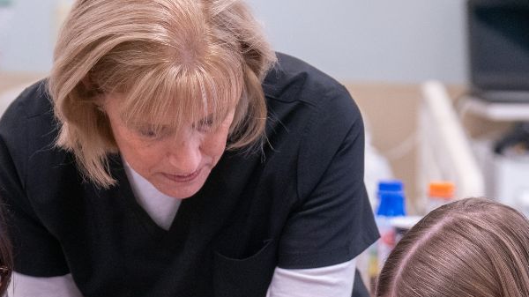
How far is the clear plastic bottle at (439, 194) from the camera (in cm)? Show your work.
Edges: (431, 181), (431, 210)
Real size ~ 4.2 cm
Size in pixels = 210 - 181 = 29 px
Focal length ~ 1940 px
Depth = focal length * real size / size in pixels = 1940 * 4.2 / 29 = 281.0 cm
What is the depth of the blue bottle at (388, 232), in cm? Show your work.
Edges: (382, 179), (373, 294)
Real size ~ 16.1 cm
Size in pixels = sqrt((382 - 373)**2 + (294 - 179)**2) = 115 px
Depth = focal length * real size / size in pixels = 1940 * 16.1 / 115 = 271.6 cm
